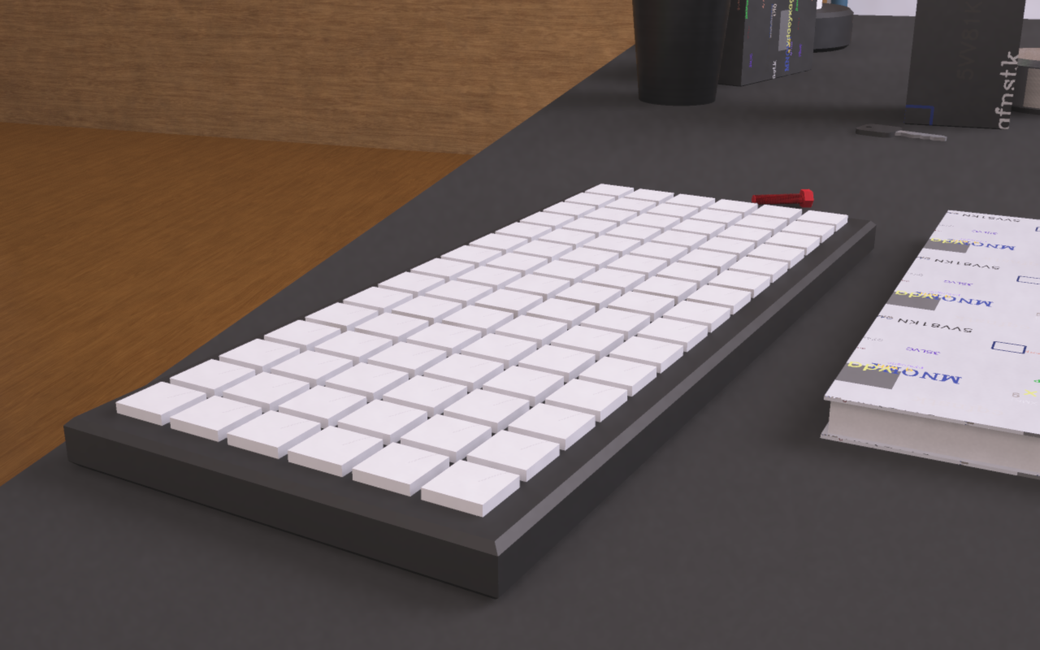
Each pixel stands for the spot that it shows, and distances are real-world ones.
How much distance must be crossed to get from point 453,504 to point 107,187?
3.73 metres

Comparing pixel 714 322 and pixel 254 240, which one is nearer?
pixel 714 322

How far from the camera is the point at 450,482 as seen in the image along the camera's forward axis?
27.1 cm

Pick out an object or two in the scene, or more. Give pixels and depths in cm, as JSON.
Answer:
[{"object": "bolt", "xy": [781, 199], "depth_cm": 56.8}]

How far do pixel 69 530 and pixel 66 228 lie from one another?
322.5cm

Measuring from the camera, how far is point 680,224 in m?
0.48

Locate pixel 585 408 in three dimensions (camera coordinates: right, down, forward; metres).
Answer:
(0.017, 0.021, 0.310)

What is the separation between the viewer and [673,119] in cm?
78.6

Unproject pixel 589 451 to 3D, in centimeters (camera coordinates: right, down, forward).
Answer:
(1.7, 3.0, 29.3)

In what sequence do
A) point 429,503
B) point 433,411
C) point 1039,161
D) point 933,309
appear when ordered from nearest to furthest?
point 429,503 < point 433,411 < point 933,309 < point 1039,161

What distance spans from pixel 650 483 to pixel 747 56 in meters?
0.67

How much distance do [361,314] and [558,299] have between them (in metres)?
0.06

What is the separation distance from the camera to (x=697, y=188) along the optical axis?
0.61 m

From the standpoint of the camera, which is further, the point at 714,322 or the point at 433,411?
the point at 714,322

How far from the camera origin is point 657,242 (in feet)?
1.50

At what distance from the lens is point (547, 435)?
295 millimetres

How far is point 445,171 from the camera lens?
12.945 ft

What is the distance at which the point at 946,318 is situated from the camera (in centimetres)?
38.8
